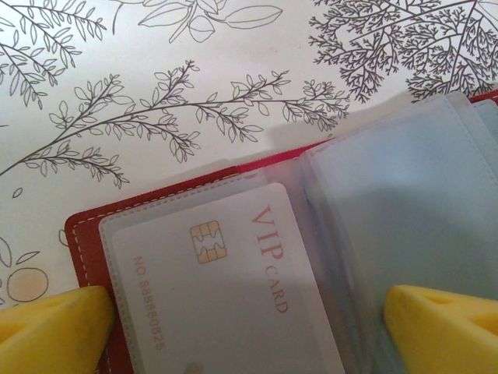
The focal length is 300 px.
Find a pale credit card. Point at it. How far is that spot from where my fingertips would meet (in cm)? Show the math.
Where the fingertips would meet: pixel (257, 298), depth ≈ 9.4 cm
Pale credit card: pixel (226, 296), depth ≈ 8.9 cm
Forward = object depth − fingertip depth = 8.9 − 9.4 = -0.5 cm
Right of the fingertips ≈ -0.9 cm
Down from the fingertips ≈ -0.2 cm
Straight-line distance = √(forward² + right² + down²) = √((-0.5)² + (-0.9)² + (-0.2)²) = 1.0 cm
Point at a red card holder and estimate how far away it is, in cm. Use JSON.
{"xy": [85, 234], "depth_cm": 9.8}
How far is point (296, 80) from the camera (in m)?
0.10
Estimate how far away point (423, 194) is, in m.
0.09
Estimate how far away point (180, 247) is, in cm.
9.2
